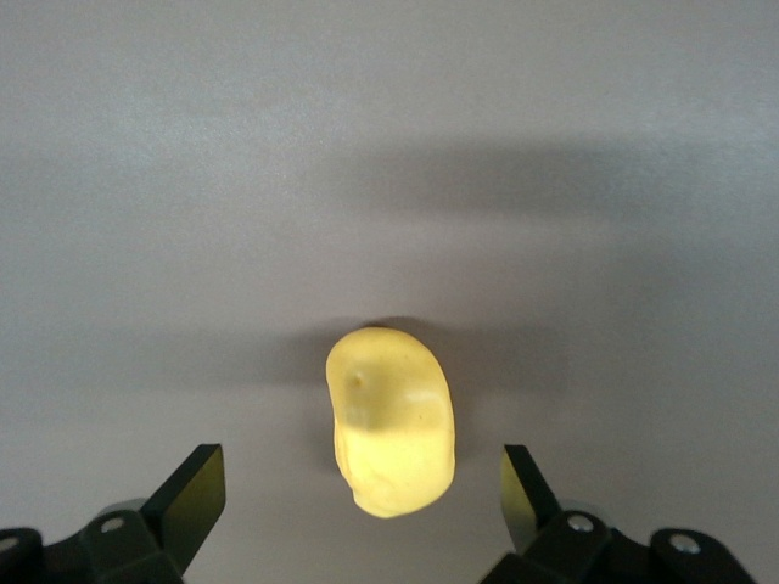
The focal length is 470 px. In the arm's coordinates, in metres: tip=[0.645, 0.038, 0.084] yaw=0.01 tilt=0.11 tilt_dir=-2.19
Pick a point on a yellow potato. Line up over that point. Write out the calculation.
Yellow potato: at (391, 400)
Going straight down, the gripper lands at: (371, 440)
Error right in the picture ≈ 0.008 m
Error up in the picture ≈ 0.017 m
Picture right, in the arm's axes = (cos(yaw), sin(yaw)) = (cos(0.01), sin(0.01)) = (1.000, 0.010)
Picture up, in the arm's axes = (-sin(yaw), cos(yaw)) = (-0.010, 1.000)
Move = error right × picture right + error up × picture up = 0.008 × (1.000, 0.010) + 0.017 × (-0.010, 1.000) = (0.008, 0.017) m
New position = tip + move = (0.645, 0.038) + (0.008, 0.017) = (0.653, 0.055) m
Length of the move = √(0.008² + 0.017²) = 0.019 m
Lined up before moving (within 0.02 m)? 0.019 < 0.02, so yes
